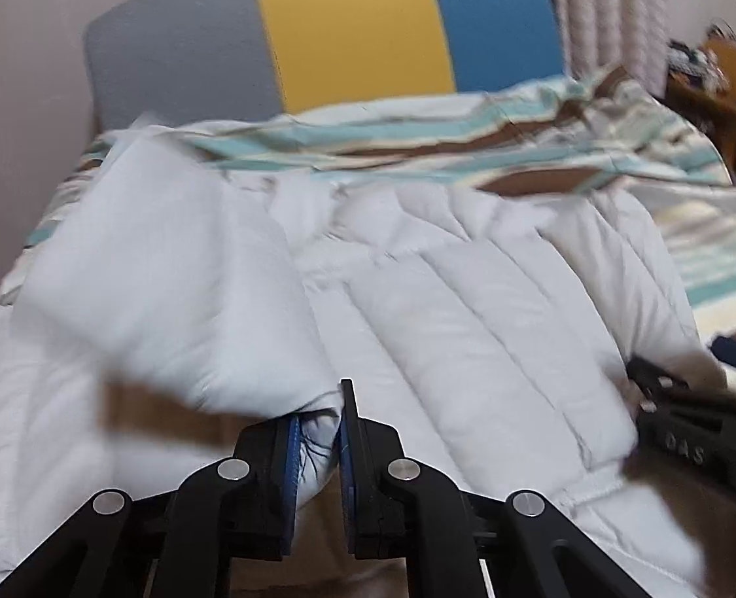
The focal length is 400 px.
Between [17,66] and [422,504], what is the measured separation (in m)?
1.344

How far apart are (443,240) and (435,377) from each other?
125 millimetres

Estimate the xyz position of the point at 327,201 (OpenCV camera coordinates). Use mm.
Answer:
(-29, -72, 295)

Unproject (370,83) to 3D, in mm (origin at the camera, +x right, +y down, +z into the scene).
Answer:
(15, -437, 747)

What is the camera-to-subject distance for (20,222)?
94.2 centimetres

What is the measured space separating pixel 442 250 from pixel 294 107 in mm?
629

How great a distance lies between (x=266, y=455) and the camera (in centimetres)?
8.1

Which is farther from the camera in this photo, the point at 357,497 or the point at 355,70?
the point at 355,70

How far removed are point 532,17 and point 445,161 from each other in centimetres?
64.2

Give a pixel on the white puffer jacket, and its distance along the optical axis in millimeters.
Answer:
(452, 328), 175 millimeters

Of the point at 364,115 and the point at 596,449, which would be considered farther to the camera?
the point at 364,115

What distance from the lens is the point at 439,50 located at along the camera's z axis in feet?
2.483

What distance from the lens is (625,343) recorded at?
182 mm

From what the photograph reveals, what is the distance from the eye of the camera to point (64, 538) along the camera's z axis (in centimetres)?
4.5

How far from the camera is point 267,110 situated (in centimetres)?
71.5

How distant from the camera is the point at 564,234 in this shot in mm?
233

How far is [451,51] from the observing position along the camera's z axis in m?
0.764

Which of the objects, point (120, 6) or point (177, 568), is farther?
point (120, 6)
